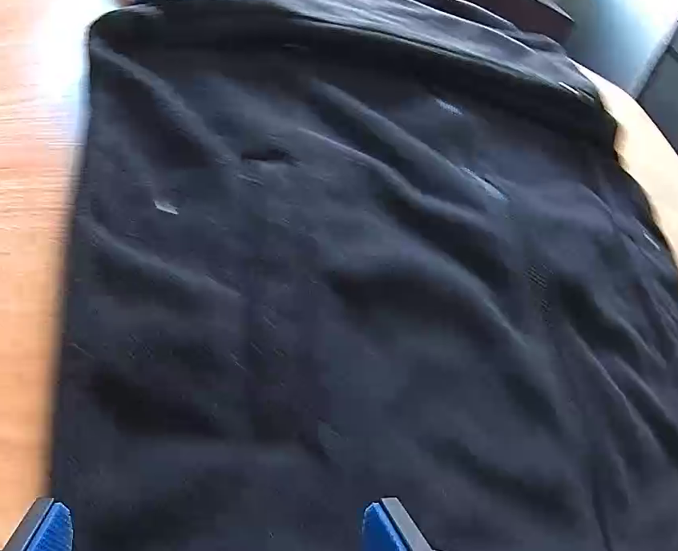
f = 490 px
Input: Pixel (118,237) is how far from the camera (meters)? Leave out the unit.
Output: 0.250
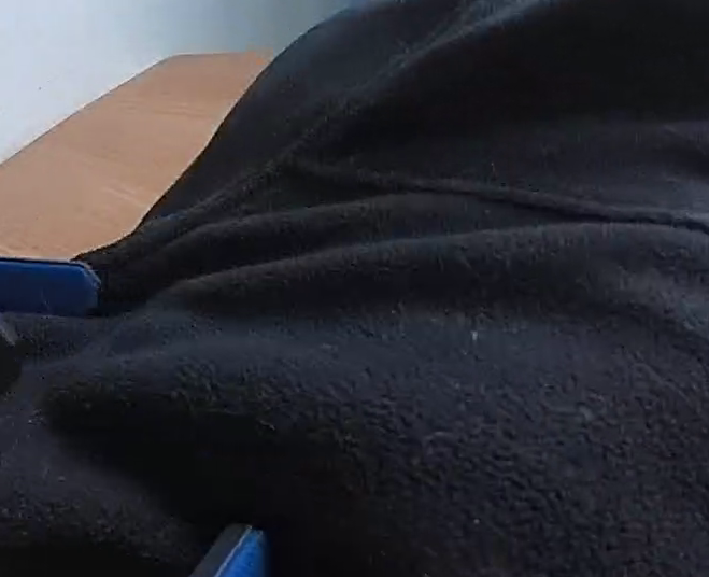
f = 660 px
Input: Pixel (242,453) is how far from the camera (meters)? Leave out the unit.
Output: 0.116
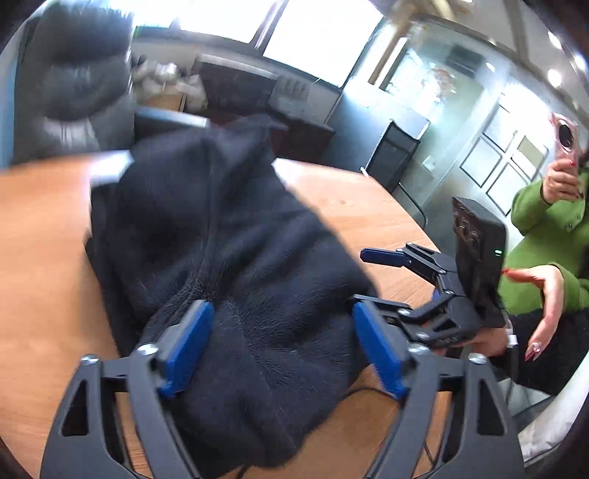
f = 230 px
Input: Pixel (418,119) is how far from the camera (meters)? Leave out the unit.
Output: 1.403
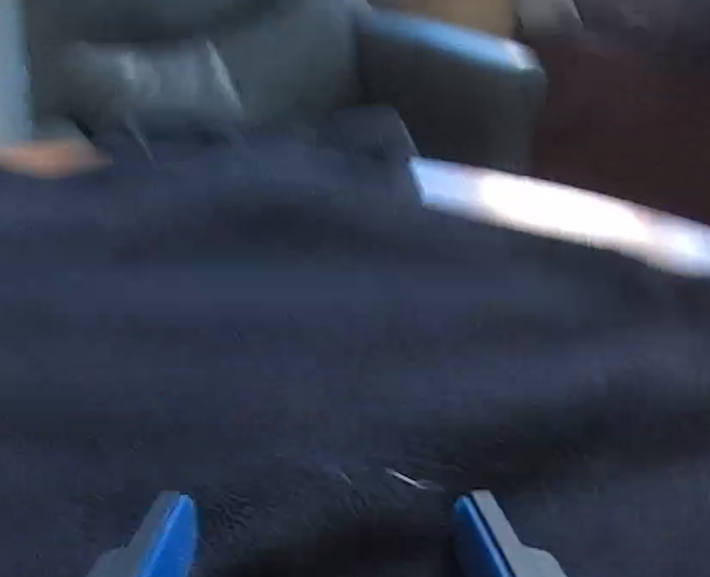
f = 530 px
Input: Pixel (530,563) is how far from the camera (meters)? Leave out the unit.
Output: 0.079
